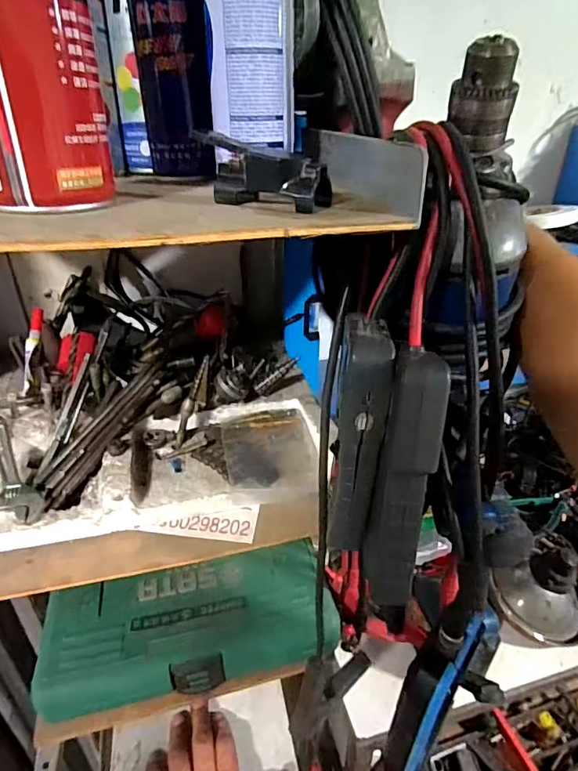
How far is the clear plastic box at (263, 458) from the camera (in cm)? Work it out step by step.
Opposite edges: (223, 452), (317, 452)
True span ~ 7.4 cm
Span in pixels = 317 - 223 = 94 px
Focal length ~ 480 px
Depth = focal length * true span / span in pixels = 480 * 7.4 / 94 = 37.8 cm
